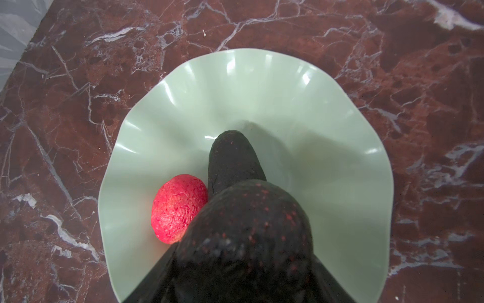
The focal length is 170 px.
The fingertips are 3.5 inches off the tabletop.
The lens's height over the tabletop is 7.5 inches.
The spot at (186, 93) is 2.0 inches above the tabletop.
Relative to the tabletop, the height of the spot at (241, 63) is 2.4 inches.
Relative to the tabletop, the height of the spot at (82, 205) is 0.0 inches.
